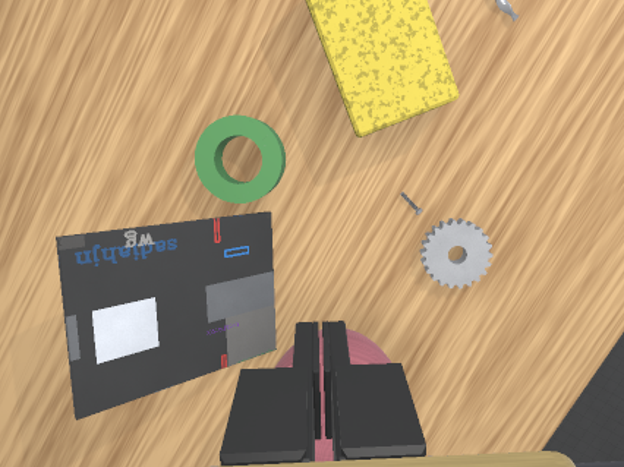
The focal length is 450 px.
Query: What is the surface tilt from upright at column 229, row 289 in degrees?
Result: Approximately 48 degrees.
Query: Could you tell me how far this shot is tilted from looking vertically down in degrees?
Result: Approximately 12 degrees.
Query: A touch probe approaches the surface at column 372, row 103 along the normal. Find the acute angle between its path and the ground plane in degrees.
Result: Approximately 90 degrees.
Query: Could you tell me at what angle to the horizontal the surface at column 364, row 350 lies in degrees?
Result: Approximately 86 degrees.
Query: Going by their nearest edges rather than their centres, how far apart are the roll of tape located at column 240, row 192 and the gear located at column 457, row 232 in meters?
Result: Approximately 0.108 metres.
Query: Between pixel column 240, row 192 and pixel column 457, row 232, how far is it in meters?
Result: Approximately 0.149 metres.
